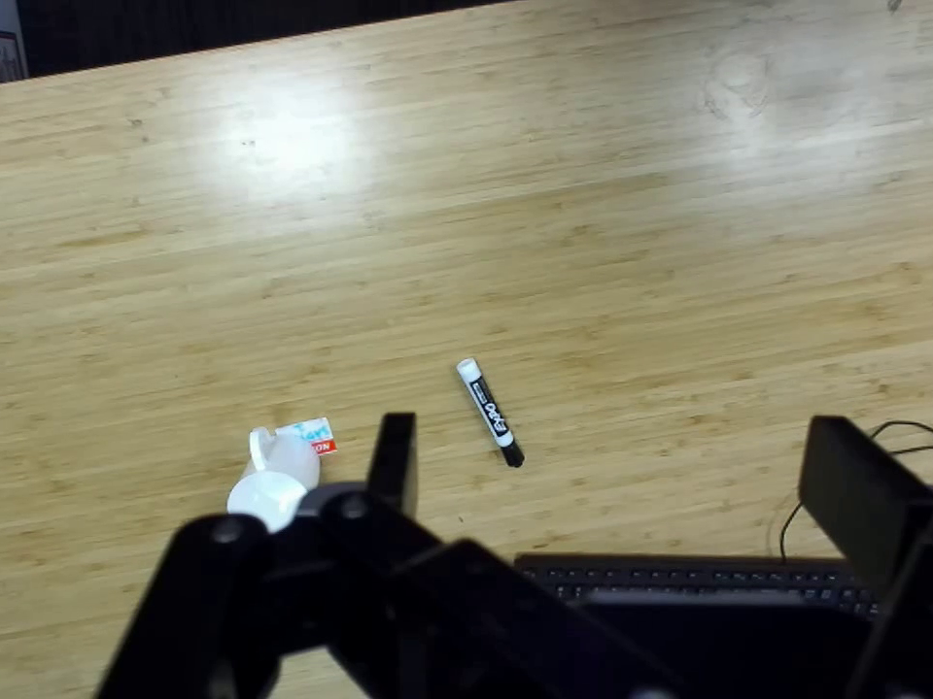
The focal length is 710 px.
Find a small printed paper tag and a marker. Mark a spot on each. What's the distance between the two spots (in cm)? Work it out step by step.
Small printed paper tag: at (314, 430), depth ≈ 68.2 cm
Marker: at (469, 372), depth ≈ 65.1 cm
Difference in the image plane ≈ 15.9 cm
Depth difference = 68.2 − 65.1 = 3.1 cm
Distance = √(difference in the image plane² + depth difference²) = √(15.9² + 3.1²) = 16.2 cm
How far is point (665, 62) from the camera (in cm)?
59.4
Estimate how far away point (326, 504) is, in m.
0.116
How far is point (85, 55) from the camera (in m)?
1.372
